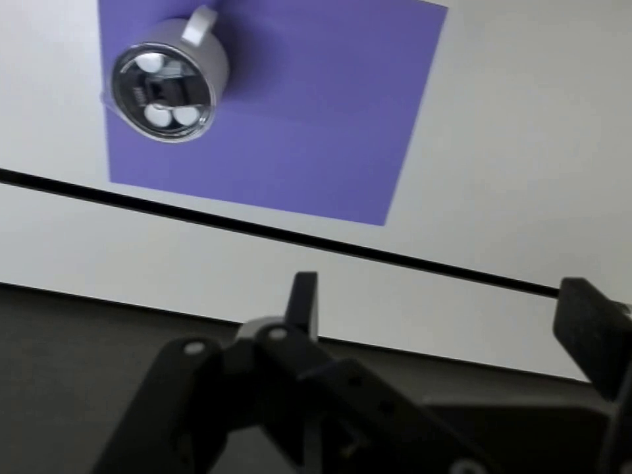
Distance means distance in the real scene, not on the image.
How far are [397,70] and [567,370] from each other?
597 mm

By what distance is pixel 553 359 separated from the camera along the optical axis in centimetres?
76.9

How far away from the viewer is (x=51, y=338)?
0.64 metres

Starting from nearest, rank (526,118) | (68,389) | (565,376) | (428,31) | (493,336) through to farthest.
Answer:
1. (428,31)
2. (526,118)
3. (68,389)
4. (493,336)
5. (565,376)

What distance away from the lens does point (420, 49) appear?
1.612 ft

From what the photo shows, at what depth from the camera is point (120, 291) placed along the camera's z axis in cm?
67.4

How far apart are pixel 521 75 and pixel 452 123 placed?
0.283 ft

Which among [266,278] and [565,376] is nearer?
[266,278]

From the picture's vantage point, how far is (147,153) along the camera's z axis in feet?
1.83

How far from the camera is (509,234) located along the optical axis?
2.041 ft

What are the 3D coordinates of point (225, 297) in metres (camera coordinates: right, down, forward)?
(-0.125, 0.084, 0.684)

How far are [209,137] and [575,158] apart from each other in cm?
42.8

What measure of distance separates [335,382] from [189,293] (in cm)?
61.6

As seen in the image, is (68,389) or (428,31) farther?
(68,389)

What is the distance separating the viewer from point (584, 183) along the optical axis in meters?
0.58

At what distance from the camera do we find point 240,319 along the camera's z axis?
70.9 cm

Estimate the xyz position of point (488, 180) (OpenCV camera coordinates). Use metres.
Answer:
(0.210, -0.070, 0.577)

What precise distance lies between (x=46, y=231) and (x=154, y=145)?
0.619 feet

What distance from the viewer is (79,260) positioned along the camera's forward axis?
644mm

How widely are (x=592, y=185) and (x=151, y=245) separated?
1.839ft

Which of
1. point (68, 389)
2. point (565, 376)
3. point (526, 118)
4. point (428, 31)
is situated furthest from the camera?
point (565, 376)

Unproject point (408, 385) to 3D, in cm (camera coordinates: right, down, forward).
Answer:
(14.1, 22.6, 72.3)

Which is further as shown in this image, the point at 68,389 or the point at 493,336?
the point at 493,336
